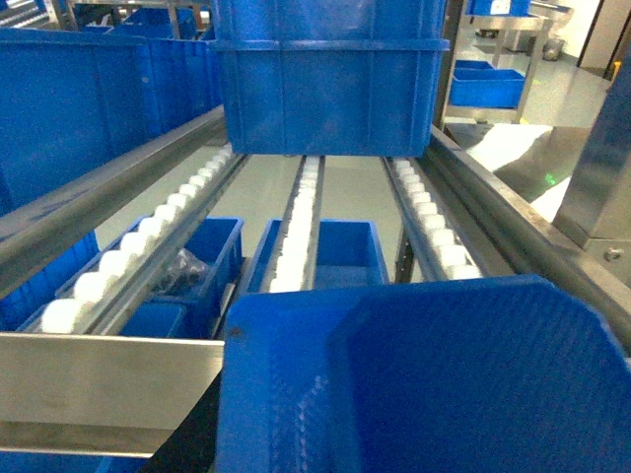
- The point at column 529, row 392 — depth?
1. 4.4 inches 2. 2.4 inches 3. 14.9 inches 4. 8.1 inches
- 2.
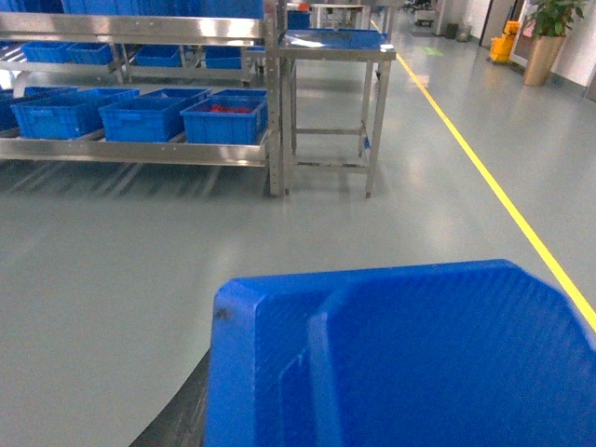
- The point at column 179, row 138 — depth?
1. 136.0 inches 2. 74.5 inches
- 2.
